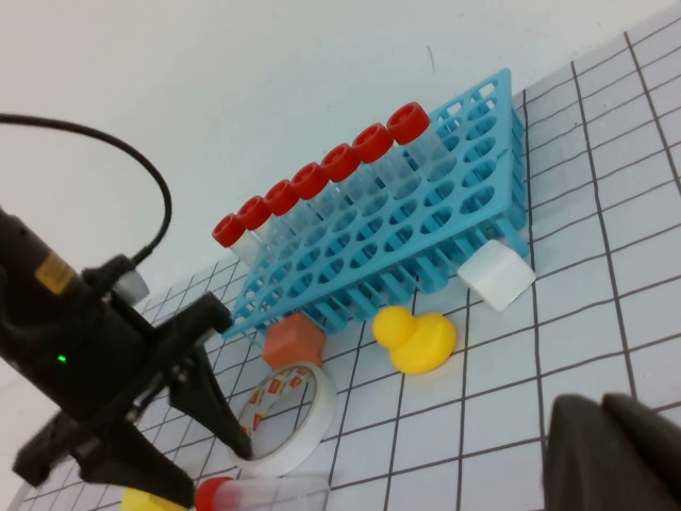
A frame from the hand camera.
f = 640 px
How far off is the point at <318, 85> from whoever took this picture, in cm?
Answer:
61.6cm.
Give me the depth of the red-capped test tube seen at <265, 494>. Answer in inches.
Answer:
16.4in.
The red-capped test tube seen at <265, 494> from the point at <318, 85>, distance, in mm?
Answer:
377mm.
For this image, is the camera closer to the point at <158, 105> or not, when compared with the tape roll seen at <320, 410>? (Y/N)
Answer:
N.
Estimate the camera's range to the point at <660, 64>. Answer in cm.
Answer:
47.3cm.
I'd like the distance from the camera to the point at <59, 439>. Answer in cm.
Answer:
35.5cm.
